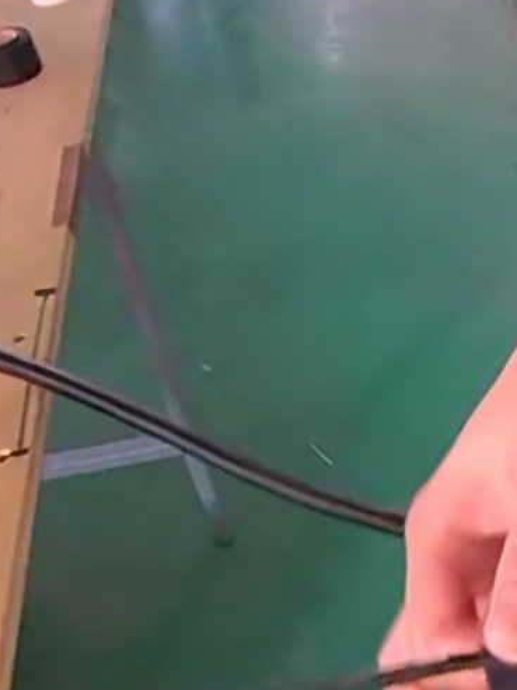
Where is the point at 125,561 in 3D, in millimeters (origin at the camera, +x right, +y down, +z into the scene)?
(-203, 335, 1305)

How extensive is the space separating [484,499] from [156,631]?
1113 mm

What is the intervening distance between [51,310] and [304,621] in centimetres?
81.8

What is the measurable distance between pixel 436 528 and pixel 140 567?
1.113 metres

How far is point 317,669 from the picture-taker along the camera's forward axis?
1.198 m

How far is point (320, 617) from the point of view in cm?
122.5

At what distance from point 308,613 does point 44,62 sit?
0.843 metres

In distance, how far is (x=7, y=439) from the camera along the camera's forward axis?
0.482m

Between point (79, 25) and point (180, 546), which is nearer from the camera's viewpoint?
point (79, 25)

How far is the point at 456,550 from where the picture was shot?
254 millimetres

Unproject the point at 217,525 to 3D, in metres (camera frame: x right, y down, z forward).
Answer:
(-0.064, 0.297, 1.373)

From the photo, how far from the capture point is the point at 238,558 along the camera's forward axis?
4.449ft

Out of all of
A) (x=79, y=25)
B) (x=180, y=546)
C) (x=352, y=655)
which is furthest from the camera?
(x=180, y=546)

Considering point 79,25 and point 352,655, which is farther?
point 352,655

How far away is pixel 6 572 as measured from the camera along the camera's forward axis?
42.0 centimetres

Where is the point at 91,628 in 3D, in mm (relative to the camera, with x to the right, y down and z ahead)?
(-243, 418, 1252)

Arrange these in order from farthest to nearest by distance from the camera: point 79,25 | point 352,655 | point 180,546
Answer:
point 180,546
point 352,655
point 79,25

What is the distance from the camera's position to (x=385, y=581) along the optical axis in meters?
1.233

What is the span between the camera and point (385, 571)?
4.070 feet

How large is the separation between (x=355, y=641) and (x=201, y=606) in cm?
25.2

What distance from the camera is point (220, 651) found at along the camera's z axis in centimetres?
122.0

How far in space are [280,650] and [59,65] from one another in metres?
0.853

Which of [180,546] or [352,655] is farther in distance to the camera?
[180,546]
